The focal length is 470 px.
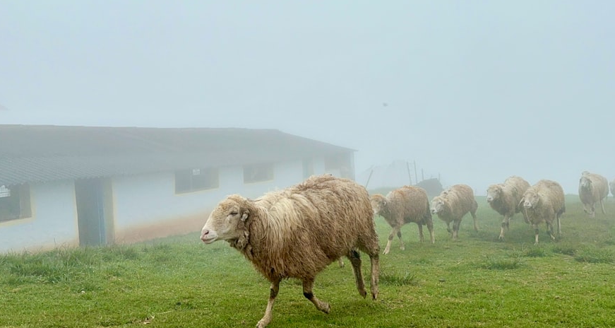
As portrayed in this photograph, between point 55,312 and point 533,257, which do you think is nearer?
point 55,312

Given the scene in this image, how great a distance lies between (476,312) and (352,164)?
29.7m

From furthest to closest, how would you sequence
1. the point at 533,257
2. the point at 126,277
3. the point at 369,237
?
the point at 533,257 > the point at 126,277 > the point at 369,237

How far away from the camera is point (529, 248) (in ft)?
37.8

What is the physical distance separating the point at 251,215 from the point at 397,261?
5.93 m

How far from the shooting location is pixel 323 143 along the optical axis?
117 ft

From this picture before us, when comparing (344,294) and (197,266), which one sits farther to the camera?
(197,266)

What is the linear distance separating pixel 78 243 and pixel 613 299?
15829 millimetres

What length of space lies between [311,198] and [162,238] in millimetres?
14065

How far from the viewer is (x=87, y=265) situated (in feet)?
30.9

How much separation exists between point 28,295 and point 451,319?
6.31 metres

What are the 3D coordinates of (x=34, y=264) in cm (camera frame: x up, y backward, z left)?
(-188, -900, 514)

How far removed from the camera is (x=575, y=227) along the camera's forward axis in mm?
14831

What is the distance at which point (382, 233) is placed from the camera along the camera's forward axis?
1543 centimetres

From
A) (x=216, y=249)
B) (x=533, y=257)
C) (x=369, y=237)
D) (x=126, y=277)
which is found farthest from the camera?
(x=216, y=249)

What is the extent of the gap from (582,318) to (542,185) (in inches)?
396

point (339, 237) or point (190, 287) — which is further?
point (190, 287)

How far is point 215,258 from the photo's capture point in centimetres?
1124

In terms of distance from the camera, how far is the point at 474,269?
30.6 ft

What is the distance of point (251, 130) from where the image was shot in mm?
36429

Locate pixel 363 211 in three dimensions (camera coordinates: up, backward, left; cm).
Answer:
(-72, -712, -84)

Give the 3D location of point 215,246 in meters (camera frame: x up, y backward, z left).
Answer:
(-2.27, -13.11, 2.53)

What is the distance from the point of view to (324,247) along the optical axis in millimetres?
6311
